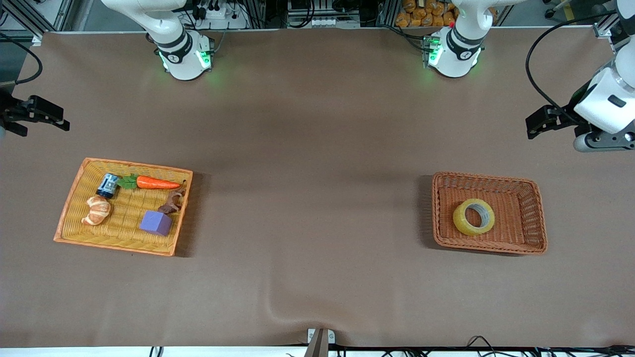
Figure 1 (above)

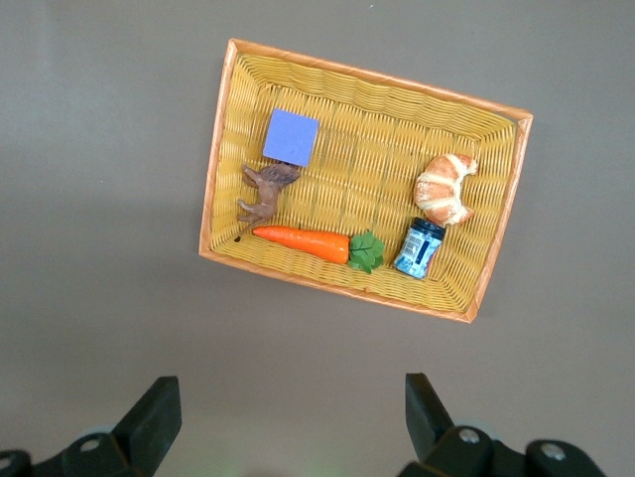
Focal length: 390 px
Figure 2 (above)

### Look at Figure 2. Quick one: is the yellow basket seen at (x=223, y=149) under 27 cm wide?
No

